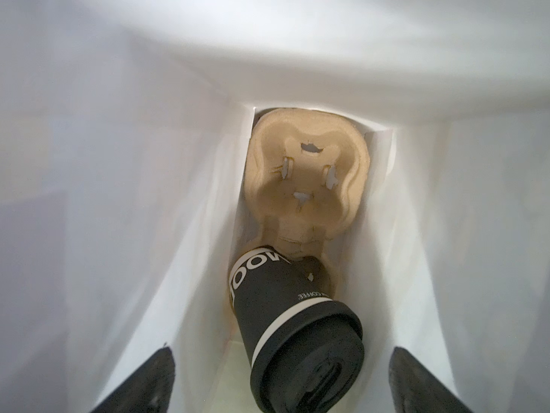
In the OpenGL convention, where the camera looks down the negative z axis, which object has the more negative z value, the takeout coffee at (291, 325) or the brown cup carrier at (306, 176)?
The brown cup carrier.
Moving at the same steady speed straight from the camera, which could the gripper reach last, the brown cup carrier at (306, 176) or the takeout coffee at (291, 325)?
The brown cup carrier.
